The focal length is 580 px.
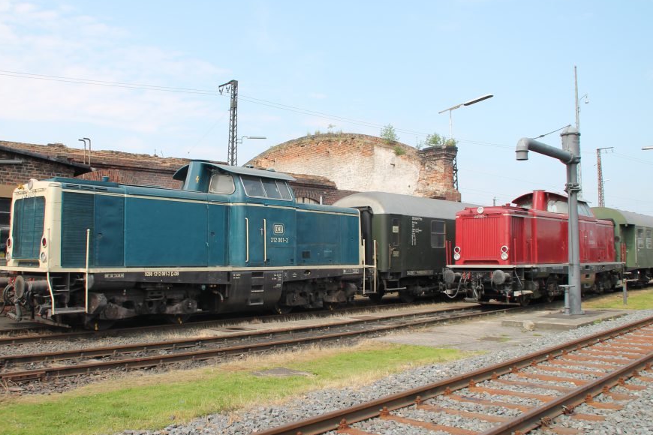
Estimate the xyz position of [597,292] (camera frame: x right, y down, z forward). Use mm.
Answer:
(10383, 2858, 22527)

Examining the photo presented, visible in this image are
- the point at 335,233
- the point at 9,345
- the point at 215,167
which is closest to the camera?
the point at 9,345

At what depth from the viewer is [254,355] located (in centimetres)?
955

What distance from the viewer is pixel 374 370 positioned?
8.23 meters

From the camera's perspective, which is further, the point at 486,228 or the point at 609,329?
the point at 486,228

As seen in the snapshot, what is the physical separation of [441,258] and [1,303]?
1318 centimetres

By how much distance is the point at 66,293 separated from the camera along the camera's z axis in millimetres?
10330

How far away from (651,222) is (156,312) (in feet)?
78.0

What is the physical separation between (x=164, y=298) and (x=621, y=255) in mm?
19557

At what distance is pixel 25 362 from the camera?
8.39 metres

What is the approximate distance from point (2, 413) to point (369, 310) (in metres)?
11.6

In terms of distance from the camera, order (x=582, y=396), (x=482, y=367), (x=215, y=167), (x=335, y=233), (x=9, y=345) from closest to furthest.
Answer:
1. (x=582, y=396)
2. (x=482, y=367)
3. (x=9, y=345)
4. (x=215, y=167)
5. (x=335, y=233)

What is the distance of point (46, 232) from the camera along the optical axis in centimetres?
1020

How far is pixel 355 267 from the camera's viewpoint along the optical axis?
52.8 feet

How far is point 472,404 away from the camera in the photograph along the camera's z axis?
638 centimetres

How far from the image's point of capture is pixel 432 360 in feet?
29.5

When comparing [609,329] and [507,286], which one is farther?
[507,286]

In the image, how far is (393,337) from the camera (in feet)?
38.4

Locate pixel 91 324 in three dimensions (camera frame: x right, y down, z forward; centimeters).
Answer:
(-470, 214, 1136)

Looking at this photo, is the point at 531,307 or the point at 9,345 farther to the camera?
the point at 531,307

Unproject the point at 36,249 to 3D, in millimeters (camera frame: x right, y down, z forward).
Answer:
(-5494, 605, 10721)

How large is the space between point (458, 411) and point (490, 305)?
12901mm

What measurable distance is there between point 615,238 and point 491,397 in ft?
62.6
